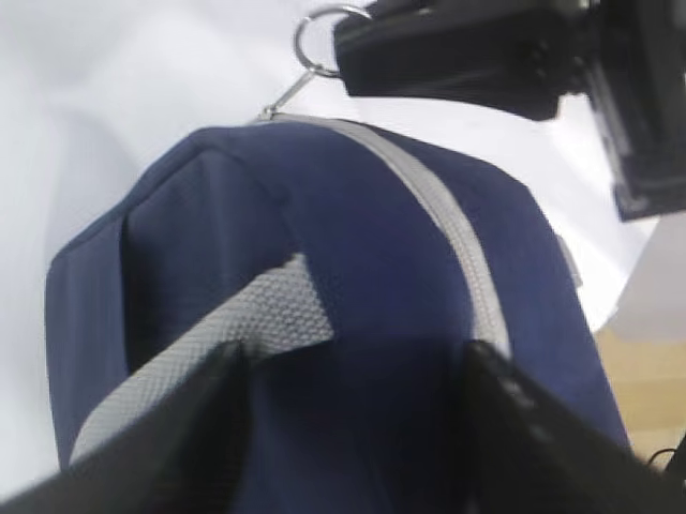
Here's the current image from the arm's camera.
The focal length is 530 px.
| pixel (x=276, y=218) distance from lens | 4.3 inches |
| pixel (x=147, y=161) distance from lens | 13.8 inches |
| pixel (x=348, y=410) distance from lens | 3.9 inches |
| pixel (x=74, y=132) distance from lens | 13.3 inches |
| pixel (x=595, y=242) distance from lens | 19.4 inches |
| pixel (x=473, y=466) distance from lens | 4.1 inches |
